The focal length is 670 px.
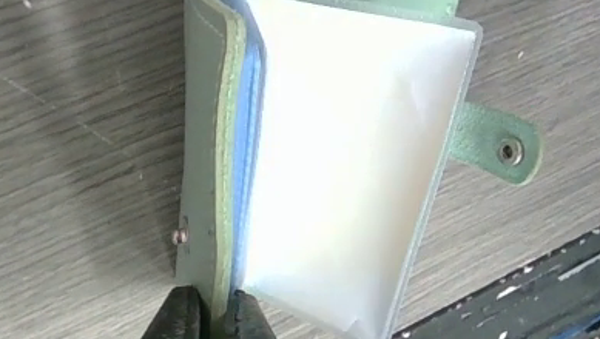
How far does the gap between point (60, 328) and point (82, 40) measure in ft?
0.296

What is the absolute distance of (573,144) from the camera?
0.979 ft

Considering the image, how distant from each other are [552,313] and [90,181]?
0.855 feet

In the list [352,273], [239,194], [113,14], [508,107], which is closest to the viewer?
[239,194]

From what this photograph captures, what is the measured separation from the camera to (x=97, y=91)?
176 millimetres

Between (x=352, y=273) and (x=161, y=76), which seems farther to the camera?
(x=352, y=273)

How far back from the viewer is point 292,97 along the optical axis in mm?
187

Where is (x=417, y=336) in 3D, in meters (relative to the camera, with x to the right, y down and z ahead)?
(0.051, 0.074, 0.298)

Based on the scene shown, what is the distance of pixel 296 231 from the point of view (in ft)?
0.679

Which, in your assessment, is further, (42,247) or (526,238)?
(526,238)

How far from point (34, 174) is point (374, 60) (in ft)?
0.319

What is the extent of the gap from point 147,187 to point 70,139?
0.094ft

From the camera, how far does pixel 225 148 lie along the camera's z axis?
4.85 inches

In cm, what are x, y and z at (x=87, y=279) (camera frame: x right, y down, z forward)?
(-6.5, 3.4, 19.7)

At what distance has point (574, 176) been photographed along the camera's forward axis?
12.17 inches

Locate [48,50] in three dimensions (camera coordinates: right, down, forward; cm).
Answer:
(-6.4, -3.0, 16.5)

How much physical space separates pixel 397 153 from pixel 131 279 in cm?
9.0

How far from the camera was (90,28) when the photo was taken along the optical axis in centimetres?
16.8

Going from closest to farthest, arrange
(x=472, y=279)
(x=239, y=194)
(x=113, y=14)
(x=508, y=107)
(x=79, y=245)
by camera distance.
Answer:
(x=239, y=194) → (x=113, y=14) → (x=79, y=245) → (x=508, y=107) → (x=472, y=279)

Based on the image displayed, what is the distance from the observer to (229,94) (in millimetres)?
121

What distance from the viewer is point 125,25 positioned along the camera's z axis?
0.569ft

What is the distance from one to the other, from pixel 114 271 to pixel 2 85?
6.8cm
